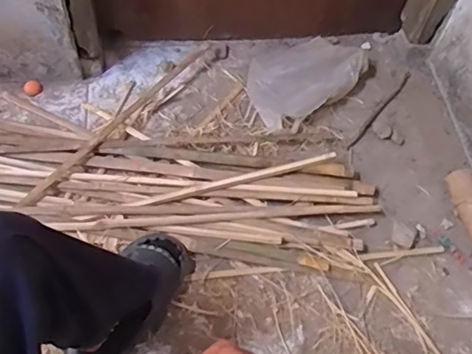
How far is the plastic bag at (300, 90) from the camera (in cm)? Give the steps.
Edges: (262, 121), (362, 50)
True size ≈ 31.0 cm
Apparent size = √((362 - 262)² + (121 - 50)²) = 123 px
Focal length ≈ 540 px
Distance from the camera = focal length · true size / apparent size = 540 · 31.0 / 123 = 136.1 cm
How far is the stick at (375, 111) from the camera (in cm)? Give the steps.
Edges: (410, 73), (346, 148)
True size ≈ 24.8 cm
Apparent size = √((410 - 346)² + (148 - 73)²) = 99 px
Distance from the camera = focal length · true size / apparent size = 540 · 24.8 / 99 = 135.3 cm
